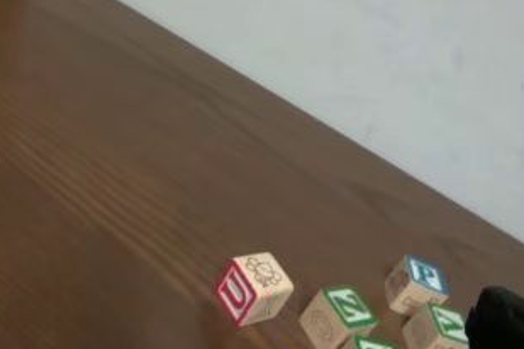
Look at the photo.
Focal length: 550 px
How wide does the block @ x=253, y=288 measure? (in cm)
Around 4.2 cm.
